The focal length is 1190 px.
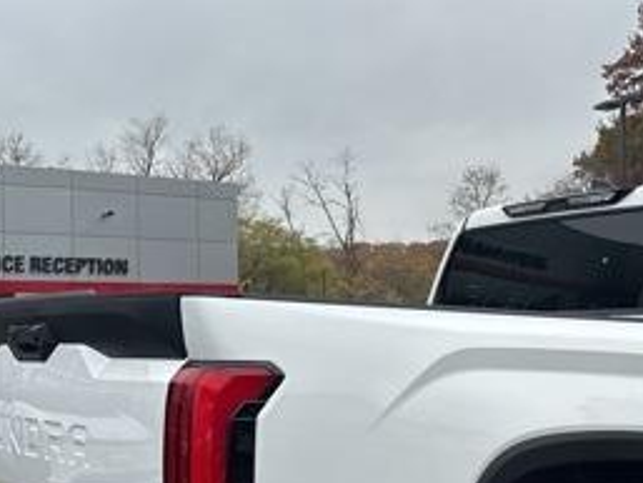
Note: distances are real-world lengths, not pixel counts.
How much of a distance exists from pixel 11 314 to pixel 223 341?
3.66 ft

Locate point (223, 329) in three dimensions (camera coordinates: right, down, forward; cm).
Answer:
(-22, 20, 279)

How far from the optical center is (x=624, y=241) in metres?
4.22

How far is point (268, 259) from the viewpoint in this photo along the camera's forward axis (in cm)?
6367

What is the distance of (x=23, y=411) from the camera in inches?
139

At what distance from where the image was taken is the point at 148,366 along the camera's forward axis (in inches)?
115

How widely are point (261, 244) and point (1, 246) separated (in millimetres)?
31365

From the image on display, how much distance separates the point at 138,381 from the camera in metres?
2.94

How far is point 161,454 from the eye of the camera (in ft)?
9.22

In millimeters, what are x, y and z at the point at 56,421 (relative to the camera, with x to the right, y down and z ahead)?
(-698, 485, 3304)

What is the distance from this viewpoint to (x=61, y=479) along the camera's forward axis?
10.7ft

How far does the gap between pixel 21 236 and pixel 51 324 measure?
31.0m

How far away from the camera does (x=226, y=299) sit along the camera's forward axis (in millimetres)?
2817

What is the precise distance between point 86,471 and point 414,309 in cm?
93

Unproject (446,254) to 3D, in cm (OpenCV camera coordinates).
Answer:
(54, 5, 517)

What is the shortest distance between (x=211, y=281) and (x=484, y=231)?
3141cm

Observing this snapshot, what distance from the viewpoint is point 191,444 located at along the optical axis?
2.73 meters
